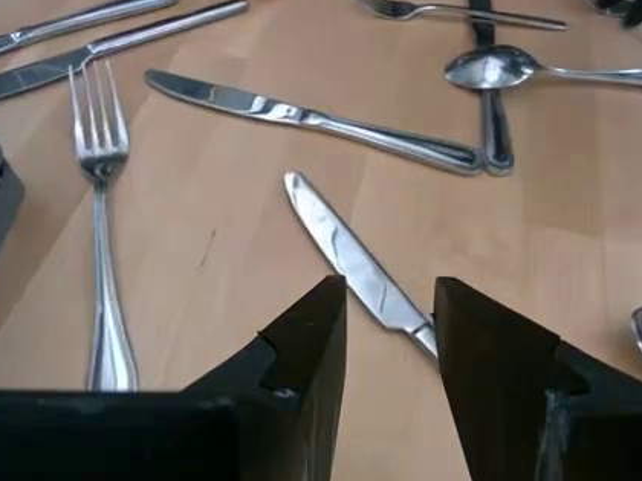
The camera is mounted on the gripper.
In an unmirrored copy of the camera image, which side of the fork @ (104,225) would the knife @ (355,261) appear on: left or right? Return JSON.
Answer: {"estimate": "right"}
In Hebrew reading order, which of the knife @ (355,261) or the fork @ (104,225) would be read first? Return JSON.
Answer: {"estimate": "the knife"}
